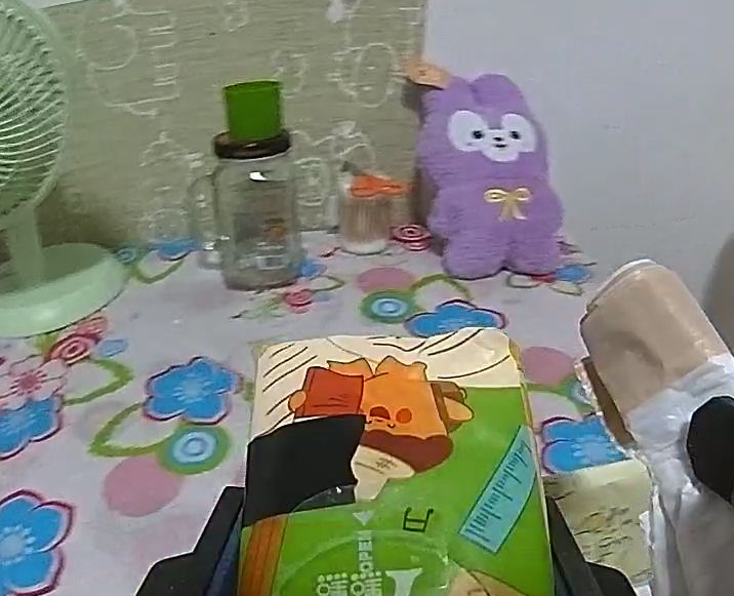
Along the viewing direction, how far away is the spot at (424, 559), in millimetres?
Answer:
89 mm
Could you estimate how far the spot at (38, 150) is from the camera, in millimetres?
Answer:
444 mm
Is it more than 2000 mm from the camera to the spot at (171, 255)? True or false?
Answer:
false
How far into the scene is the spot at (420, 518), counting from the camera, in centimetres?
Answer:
9.3 cm
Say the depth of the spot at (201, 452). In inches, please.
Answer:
15.5 in
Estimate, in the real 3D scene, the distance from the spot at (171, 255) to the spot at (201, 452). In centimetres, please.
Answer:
32.7 cm
